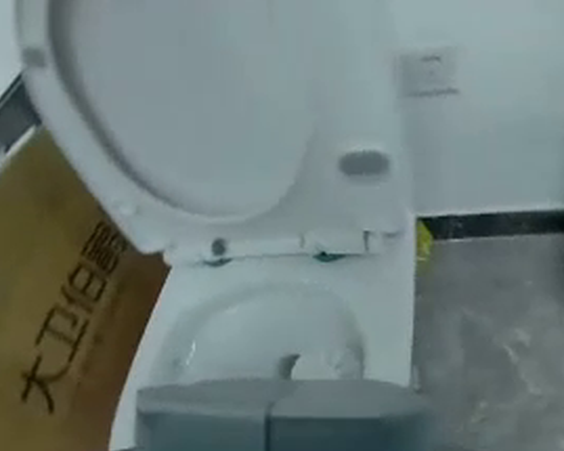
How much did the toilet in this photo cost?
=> I can't tell its price from a photo.
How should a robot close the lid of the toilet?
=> Lower it slowly by its edge and keep hold of it until it rests, so it doesn't slam.
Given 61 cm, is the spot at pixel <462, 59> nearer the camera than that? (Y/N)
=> Y
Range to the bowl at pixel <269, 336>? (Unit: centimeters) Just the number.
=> 46.8
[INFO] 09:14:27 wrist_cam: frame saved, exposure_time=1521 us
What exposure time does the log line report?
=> The log line reports an exposure time of 1521 us.
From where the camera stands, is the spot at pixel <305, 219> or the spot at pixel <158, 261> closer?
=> spot at pixel <305, 219>
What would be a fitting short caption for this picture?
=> Gripper above an open white toilet
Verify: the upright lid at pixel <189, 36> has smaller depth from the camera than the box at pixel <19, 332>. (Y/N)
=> Y
